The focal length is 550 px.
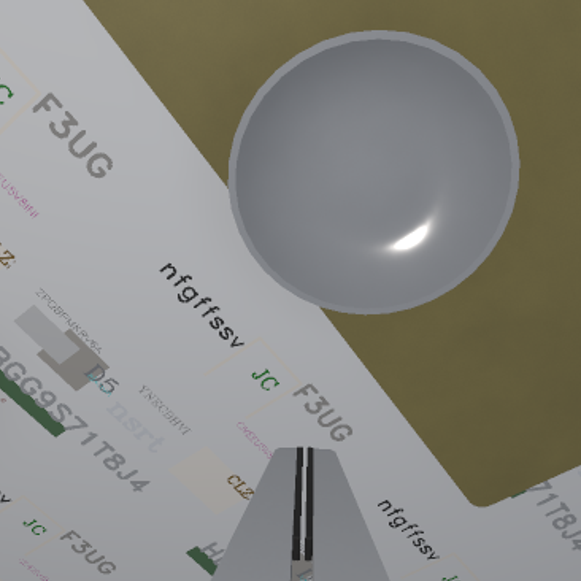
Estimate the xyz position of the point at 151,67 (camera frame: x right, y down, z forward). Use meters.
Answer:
(-0.058, -0.093, 0.228)

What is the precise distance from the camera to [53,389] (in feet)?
0.99

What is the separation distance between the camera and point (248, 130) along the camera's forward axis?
0.697 ft

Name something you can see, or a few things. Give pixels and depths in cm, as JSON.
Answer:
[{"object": "bowl", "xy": [373, 172], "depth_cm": 23.7}]

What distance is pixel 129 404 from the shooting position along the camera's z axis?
30.4 centimetres

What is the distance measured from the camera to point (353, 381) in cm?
29.0

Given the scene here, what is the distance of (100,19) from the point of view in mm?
221

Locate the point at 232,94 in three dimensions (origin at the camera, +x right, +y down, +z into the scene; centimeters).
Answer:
(-2.5, -8.3, 23.0)

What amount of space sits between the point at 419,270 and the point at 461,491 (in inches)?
5.83

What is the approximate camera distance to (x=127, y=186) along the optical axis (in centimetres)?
25.1

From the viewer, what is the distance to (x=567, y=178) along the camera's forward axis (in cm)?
23.8

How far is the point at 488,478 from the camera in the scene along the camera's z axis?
1.021 ft
